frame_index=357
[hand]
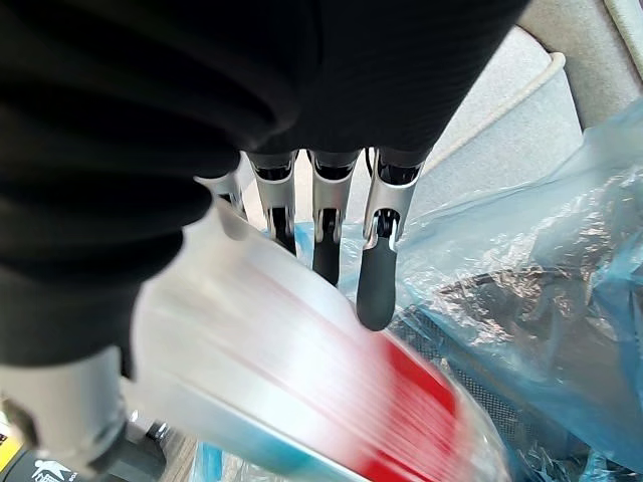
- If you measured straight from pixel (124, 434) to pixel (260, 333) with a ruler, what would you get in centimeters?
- My estimate is 4.2cm.
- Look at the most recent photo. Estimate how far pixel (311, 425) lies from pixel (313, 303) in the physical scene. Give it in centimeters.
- I get 3.8cm.
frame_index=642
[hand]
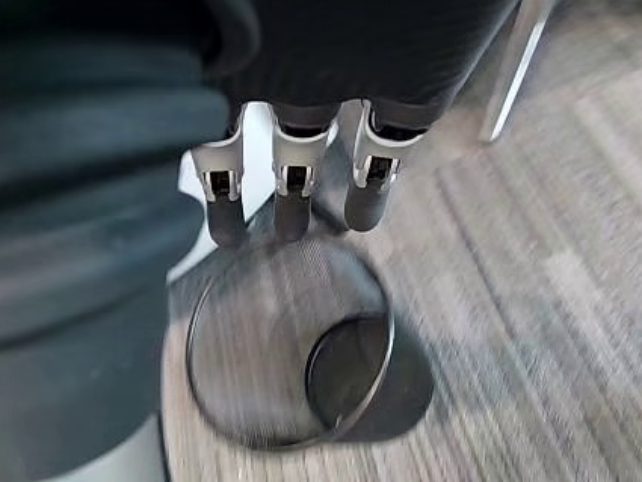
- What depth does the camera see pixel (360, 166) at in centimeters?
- Looks like 14.9cm.
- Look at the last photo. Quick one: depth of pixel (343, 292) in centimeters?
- 68.4cm.
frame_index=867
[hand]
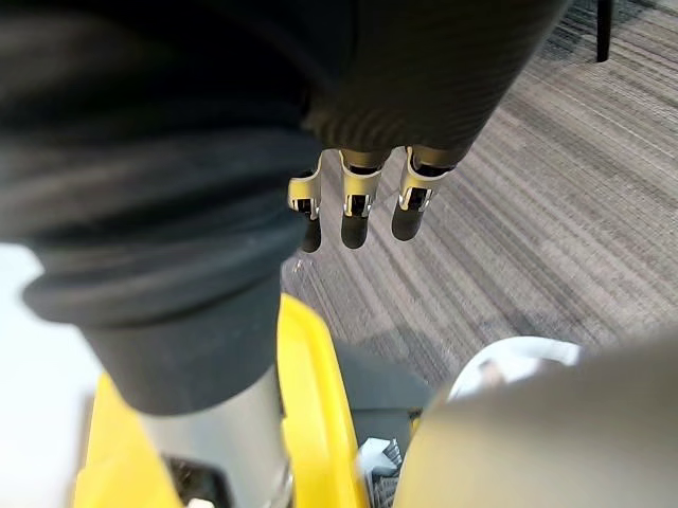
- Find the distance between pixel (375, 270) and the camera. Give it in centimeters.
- It's roughly 69.8cm from the lens.
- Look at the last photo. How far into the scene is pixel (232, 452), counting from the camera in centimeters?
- I'd estimate 7.0cm.
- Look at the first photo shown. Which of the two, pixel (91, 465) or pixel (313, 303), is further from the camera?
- Pixel (313, 303) is deeper.
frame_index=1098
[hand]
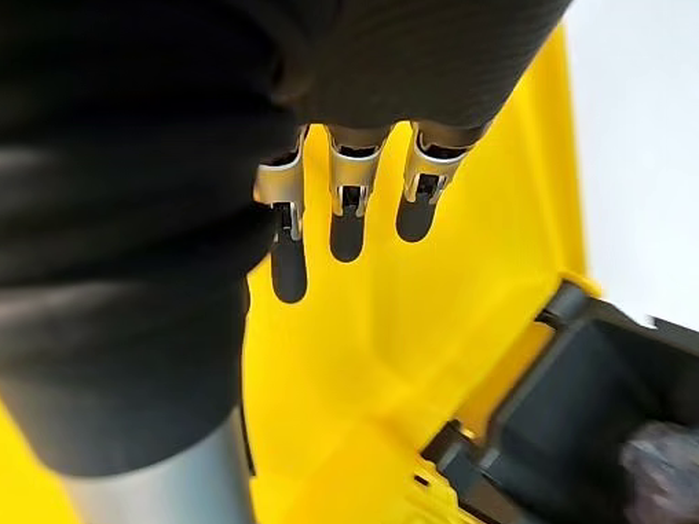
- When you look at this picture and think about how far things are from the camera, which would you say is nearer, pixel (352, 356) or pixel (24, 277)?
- Pixel (24, 277), by the look of it.
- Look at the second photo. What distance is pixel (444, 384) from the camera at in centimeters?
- The camera is 57.7cm from pixel (444, 384).
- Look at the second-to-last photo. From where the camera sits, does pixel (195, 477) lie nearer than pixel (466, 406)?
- yes
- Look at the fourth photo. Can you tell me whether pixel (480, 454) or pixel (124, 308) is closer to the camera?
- The nearer one is pixel (124, 308).
